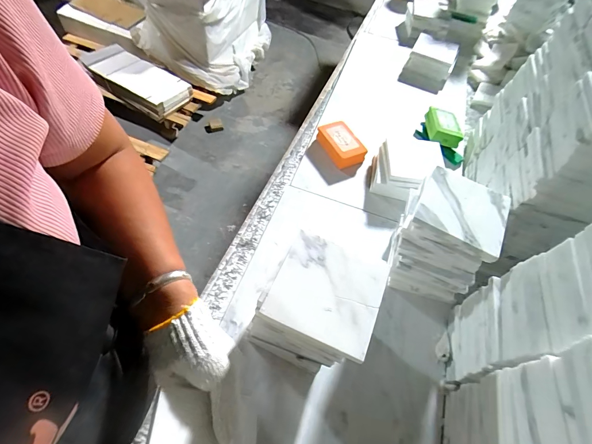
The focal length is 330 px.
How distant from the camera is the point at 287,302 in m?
0.30

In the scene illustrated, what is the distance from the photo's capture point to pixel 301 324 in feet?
0.96

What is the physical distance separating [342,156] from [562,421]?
0.46 m

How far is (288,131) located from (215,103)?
0.36m

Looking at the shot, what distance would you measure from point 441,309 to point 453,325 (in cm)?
3.4

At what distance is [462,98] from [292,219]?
0.49 metres

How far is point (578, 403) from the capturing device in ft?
0.73

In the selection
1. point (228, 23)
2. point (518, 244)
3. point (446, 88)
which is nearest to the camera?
point (518, 244)

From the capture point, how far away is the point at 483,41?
2.566 feet

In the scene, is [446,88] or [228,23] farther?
[228,23]

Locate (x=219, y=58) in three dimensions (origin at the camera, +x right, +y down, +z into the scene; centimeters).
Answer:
(-34.7, -74.6, 150.3)

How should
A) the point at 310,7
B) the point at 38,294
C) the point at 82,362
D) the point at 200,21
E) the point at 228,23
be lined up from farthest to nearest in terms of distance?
1. the point at 310,7
2. the point at 228,23
3. the point at 200,21
4. the point at 82,362
5. the point at 38,294

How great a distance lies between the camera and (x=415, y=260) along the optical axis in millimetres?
435

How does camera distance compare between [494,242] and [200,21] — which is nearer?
[494,242]

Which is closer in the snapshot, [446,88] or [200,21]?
[446,88]

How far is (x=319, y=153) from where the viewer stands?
0.62m

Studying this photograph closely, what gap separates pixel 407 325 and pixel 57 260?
16.62 inches

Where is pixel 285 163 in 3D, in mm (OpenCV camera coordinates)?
(-20, -111, 620)

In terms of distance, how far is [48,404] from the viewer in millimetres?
182

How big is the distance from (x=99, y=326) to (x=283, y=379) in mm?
268

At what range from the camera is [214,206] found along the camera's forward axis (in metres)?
1.40

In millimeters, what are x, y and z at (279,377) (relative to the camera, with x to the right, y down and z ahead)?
(-22, 198, 419)

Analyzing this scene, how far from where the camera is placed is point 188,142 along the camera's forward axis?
1.52m
